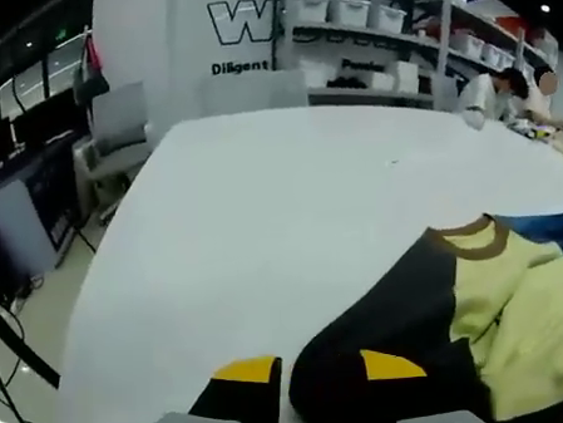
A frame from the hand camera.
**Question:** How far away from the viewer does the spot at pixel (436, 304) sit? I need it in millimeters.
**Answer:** It's 164 mm away.

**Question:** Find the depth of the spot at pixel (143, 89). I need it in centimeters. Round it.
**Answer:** 169 cm, roughly.

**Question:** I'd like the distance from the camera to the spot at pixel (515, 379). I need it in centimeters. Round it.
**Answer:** Its depth is about 9 cm.

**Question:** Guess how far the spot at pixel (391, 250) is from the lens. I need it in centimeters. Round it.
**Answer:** It's about 25 cm away.

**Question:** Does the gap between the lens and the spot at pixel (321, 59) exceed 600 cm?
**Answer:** no

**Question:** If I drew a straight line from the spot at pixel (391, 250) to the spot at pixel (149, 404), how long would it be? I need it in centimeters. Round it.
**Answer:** Best guess: 26 cm.

